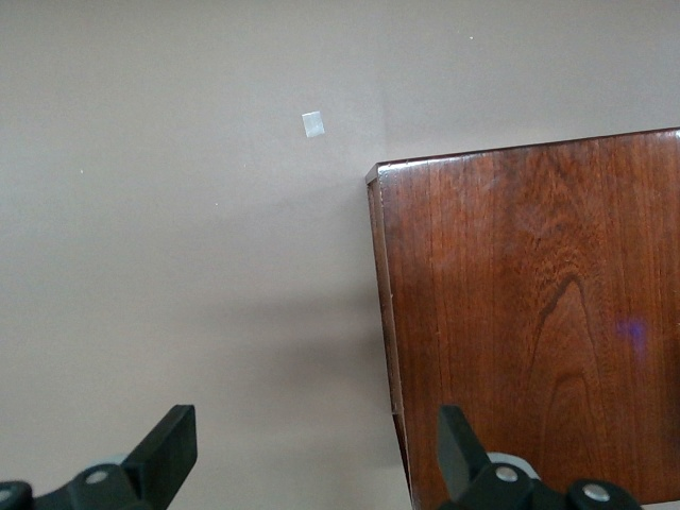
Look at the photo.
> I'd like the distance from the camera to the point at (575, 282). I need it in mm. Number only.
353
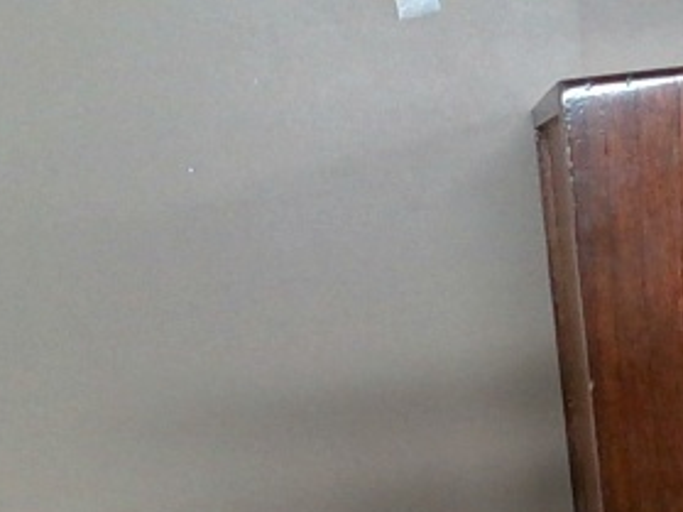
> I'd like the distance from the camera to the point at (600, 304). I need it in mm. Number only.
342
